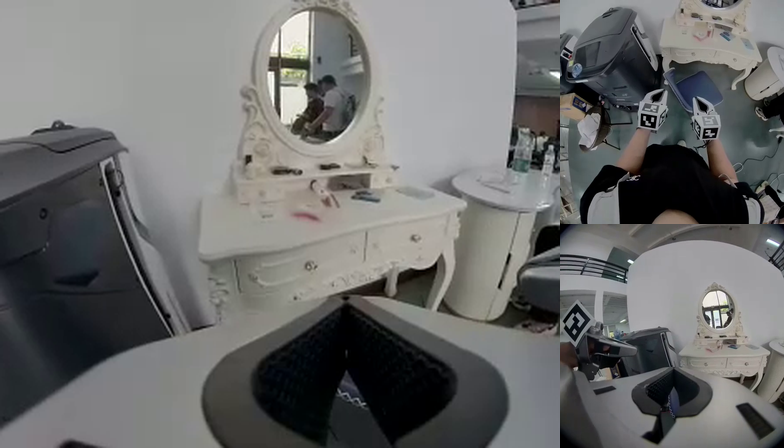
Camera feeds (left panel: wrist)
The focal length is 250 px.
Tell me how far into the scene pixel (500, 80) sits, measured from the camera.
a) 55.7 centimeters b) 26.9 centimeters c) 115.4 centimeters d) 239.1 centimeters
c) 115.4 centimeters
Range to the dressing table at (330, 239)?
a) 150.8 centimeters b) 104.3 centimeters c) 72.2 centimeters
c) 72.2 centimeters
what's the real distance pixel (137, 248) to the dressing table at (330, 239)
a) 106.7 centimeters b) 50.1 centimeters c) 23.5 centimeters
b) 50.1 centimeters
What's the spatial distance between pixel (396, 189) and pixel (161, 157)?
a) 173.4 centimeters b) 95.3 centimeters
b) 95.3 centimeters
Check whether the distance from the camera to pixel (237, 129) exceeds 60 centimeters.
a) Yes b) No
a) Yes
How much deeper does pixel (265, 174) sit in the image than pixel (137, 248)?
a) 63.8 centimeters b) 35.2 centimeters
b) 35.2 centimeters
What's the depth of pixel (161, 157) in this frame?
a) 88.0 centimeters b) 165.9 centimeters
a) 88.0 centimeters
